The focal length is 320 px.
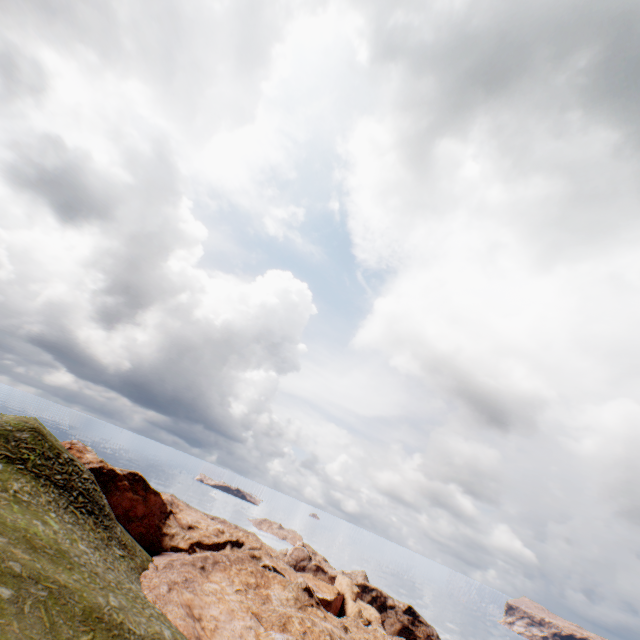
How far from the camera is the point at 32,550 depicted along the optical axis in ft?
72.0

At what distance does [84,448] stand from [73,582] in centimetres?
4424

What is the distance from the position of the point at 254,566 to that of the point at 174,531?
17.5 m

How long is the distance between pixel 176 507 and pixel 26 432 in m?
48.6

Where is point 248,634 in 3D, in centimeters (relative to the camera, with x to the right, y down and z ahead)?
(-753, 3314, 3372)

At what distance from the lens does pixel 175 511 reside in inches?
2768

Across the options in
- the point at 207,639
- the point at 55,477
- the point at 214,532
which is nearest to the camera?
the point at 207,639

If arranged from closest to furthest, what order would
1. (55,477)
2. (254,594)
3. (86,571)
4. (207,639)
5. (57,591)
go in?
(57,591) → (86,571) → (207,639) → (55,477) → (254,594)

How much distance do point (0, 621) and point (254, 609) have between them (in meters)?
36.6

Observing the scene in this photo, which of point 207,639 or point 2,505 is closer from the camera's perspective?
point 2,505

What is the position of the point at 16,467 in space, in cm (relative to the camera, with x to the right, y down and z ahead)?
(-3082, 1498, 3250)

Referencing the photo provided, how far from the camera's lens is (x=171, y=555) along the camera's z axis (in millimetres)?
51562

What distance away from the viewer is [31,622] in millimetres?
16172

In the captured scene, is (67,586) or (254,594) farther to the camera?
(254,594)

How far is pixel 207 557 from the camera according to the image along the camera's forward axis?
49438 mm

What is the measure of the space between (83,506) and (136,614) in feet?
57.1

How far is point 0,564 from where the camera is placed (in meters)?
18.0

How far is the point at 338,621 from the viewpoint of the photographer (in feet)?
175

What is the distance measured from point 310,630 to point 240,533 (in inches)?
1726

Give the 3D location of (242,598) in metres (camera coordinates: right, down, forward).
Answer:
(-9.76, 35.08, 40.31)

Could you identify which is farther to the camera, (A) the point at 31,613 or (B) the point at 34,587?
(B) the point at 34,587

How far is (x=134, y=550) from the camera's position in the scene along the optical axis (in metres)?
39.9

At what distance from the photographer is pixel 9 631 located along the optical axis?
14469 millimetres
